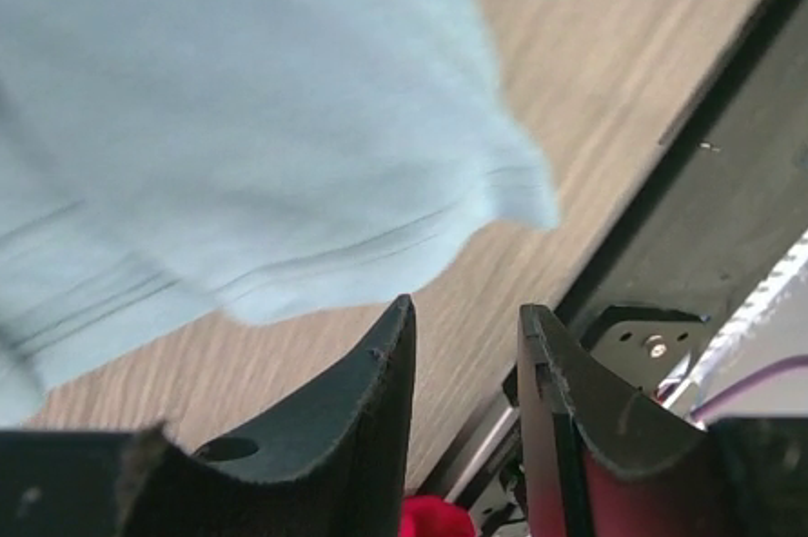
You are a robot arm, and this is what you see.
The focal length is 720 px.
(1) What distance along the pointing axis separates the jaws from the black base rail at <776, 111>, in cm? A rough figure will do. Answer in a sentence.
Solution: Along where the gripper points, the separation between its tips and the black base rail at <776, 111> is 12 centimeters.
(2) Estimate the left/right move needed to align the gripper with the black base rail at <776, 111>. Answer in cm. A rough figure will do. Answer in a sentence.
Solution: For the fingers to line up with the black base rail at <776, 111>, the hand should shift 11 centimeters right.
